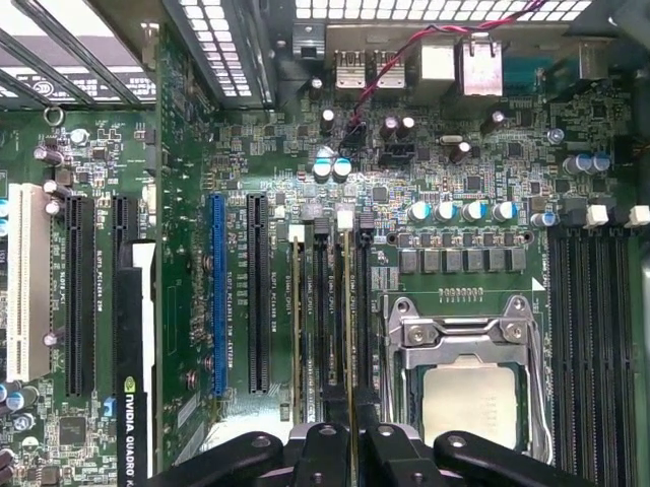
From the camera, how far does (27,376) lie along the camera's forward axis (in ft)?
0.555

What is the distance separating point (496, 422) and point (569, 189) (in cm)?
11.7

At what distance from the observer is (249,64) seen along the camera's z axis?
0.151 m

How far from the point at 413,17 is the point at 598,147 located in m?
0.117

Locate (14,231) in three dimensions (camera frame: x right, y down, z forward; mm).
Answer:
(-134, -7, 171)

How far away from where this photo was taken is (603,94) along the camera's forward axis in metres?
0.199

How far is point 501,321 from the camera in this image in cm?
18.7

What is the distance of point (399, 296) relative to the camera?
190 millimetres

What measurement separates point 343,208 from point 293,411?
9.6cm

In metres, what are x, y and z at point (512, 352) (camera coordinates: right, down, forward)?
(0.087, 0.048, 0.185)

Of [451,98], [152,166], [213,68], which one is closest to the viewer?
[152,166]

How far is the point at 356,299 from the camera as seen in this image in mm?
185

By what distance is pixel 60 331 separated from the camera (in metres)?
0.178

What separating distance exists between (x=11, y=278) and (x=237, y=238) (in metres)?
0.096

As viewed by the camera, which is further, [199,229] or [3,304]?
[3,304]

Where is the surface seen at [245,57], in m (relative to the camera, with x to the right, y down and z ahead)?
(-0.029, -0.069, 0.145)

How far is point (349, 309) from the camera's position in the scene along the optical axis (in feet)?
0.597

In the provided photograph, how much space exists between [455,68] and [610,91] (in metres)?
0.092

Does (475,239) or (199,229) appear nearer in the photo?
(199,229)

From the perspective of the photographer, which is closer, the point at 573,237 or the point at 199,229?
the point at 199,229

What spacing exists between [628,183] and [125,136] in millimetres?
246

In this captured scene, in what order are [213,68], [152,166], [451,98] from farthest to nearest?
[451,98]
[213,68]
[152,166]

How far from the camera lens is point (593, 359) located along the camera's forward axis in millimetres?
190
